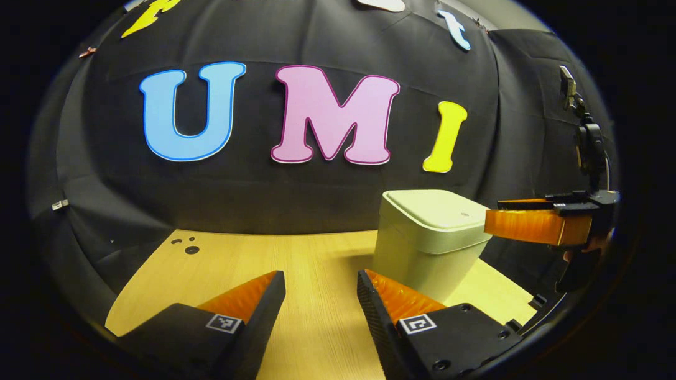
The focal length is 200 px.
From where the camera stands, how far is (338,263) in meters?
0.543

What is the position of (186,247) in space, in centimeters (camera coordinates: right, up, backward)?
(-47.6, -21.6, -47.9)

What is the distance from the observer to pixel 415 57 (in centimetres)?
47.6

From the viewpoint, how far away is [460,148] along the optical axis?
26.19 inches

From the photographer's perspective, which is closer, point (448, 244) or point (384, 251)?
point (448, 244)

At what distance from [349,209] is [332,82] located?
0.443 meters

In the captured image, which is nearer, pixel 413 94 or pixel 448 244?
pixel 448 244

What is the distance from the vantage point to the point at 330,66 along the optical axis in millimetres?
440

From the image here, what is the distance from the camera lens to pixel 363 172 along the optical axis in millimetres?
599

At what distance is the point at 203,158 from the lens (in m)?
0.438

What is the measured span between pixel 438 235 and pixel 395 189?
1.314ft

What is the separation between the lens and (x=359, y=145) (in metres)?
0.552

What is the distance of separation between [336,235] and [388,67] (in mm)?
656

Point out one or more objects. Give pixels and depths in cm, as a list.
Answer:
- bin [427,248]: 26.8 cm

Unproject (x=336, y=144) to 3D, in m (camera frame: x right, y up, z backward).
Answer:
(-0.002, 0.142, -0.533)

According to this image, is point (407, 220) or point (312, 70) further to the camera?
point (312, 70)

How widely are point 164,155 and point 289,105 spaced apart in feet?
1.265

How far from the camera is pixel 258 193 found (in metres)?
0.543
